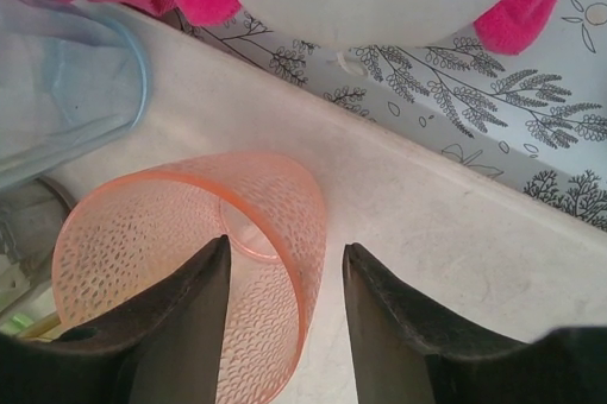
**Closer to the TCP: the tray at pixel 468,300 or the pink tumbler at pixel 146,252?
A: the pink tumbler
B: the tray**
A: the pink tumbler

